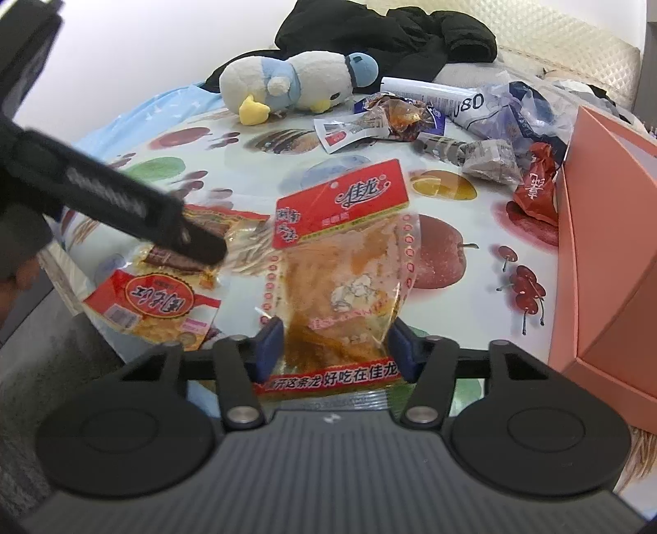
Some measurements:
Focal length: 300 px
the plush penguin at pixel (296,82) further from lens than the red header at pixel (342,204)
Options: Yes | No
Yes
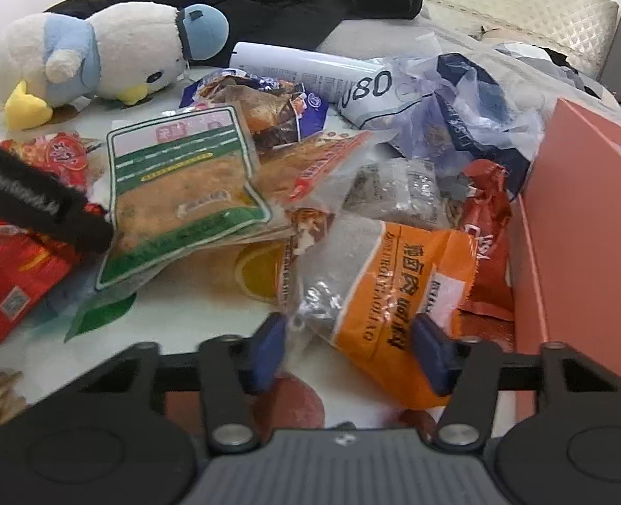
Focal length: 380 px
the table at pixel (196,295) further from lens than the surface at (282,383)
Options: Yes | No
Yes
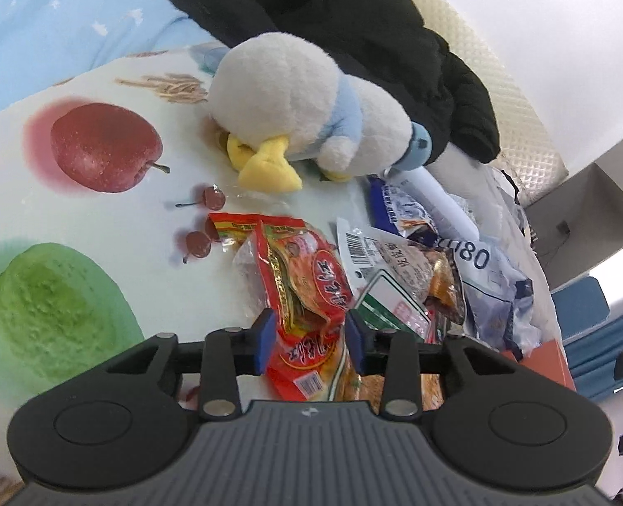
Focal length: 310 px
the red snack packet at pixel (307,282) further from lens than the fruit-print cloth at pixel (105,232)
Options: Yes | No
Yes
